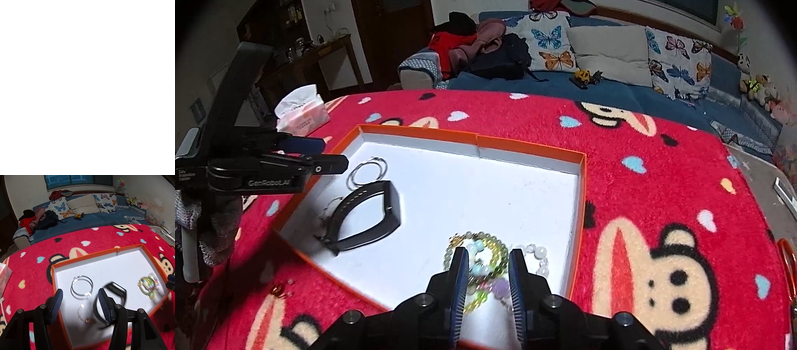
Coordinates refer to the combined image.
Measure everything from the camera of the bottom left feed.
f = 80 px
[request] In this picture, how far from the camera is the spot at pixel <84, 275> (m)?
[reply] It's about 0.201 metres away.
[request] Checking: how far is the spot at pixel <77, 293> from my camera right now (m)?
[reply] It's about 0.173 metres away.
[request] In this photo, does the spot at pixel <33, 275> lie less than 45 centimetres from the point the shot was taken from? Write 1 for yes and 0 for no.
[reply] 1
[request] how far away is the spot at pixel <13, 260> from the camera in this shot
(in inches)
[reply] Maybe 10.0 inches.
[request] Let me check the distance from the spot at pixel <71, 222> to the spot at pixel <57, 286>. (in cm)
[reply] approx 115.7 centimetres
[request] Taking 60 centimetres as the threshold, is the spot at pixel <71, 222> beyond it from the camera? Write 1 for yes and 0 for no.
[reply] 1
